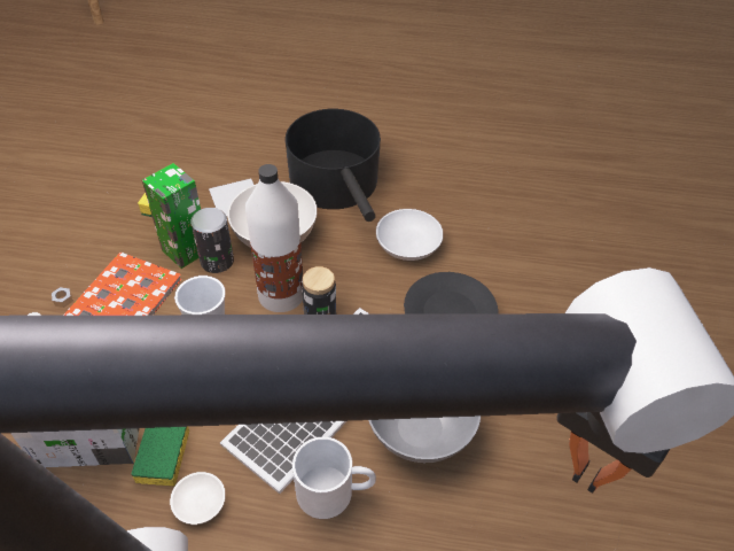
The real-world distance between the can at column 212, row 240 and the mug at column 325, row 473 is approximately 1.6 feet.
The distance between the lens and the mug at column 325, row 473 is 3.8 feet.
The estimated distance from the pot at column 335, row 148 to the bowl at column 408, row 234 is 1.0 feet.
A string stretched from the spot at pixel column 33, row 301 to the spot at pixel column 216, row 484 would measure 1.8 feet.
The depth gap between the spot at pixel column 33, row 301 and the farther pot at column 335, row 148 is 1.0 feet.
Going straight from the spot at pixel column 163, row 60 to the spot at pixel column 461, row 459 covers 4.3 feet.
